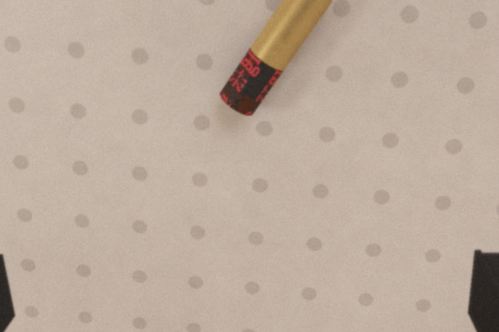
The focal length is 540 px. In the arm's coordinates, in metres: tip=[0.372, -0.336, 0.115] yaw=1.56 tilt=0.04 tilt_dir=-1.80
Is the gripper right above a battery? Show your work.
Battery: pixel (276, 46)
Going straight down, the gripper lands at: (274, 106)
Gap right in the image ≈ 0.002 m
Gap up in the image ≈ 0.026 m
Image right, in the arm's axes = (cos(yaw), sin(yaw)) = (cos(1.56), sin(1.56)) = (0.011, 1.000)
Image up, in the arm's axes = (-sin(yaw), cos(yaw)) = (-1.000, 0.011)
Move = gap right · image right + gap up · image up = 0.002 · (0.011, 1.000) + 0.026 · (-1.000, 0.011) = (-0.026, 0.002) m
New position = tip + move = (0.372, -0.336) + (-0.026, 0.002) = (0.346, -0.334) m
Distance to move = √((-0.026)² + 0.002²) = 0.026 m
Lined up (within 0.02 m)? 0.026 ≥ 0.02, so no
